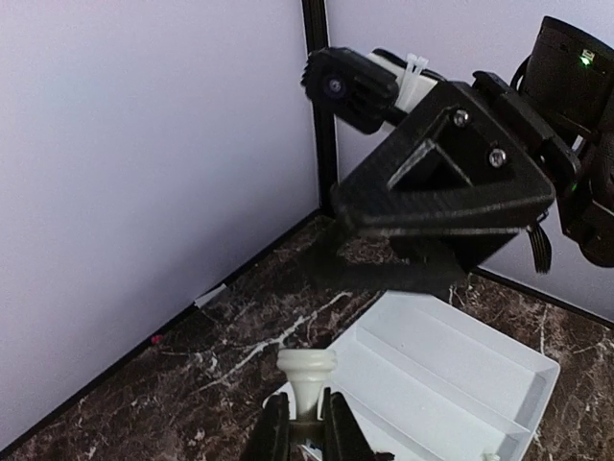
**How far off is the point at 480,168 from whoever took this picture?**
10.7 centimetres

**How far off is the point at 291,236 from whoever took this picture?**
65.9 centimetres

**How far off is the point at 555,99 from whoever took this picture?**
11.6 centimetres

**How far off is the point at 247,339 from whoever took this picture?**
44.9 centimetres

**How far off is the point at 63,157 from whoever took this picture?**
30.9 centimetres

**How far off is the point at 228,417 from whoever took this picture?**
35.2 centimetres

